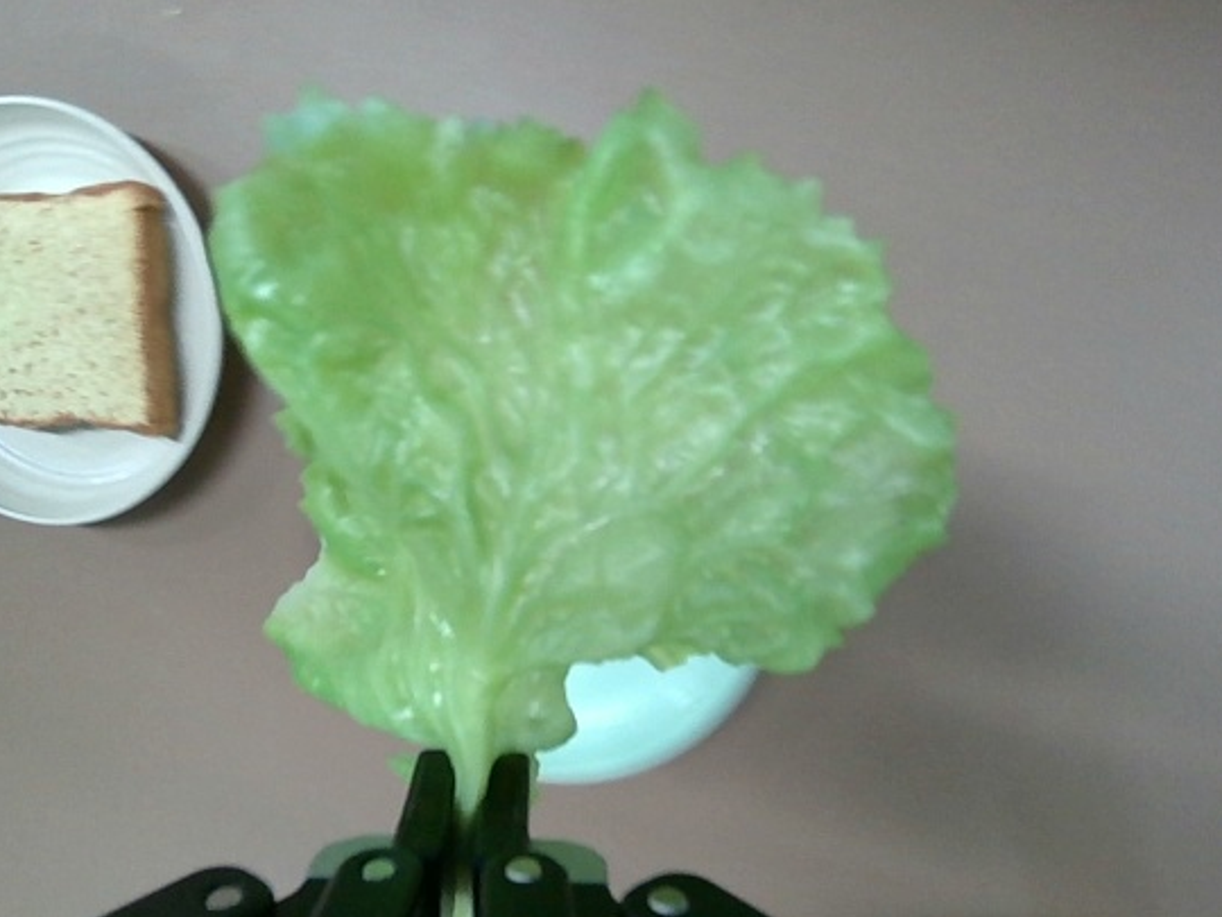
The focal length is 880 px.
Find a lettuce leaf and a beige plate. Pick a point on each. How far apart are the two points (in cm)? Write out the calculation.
Lettuce leaf: at (575, 395), depth ~ 13.5 cm
Beige plate: at (30, 474), depth ~ 44.5 cm
Gap in the image plane ~ 26.4 cm
Depth gap = 44.5 - 13.5 = 31.0 cm
Distance = sqrt(gap in the image plane**2 + depth gap**2) = sqrt(26.4**2 + 31.0**2) = 40.7 cm
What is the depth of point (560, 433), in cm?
13.6
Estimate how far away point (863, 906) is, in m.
0.406
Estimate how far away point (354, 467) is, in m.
0.137
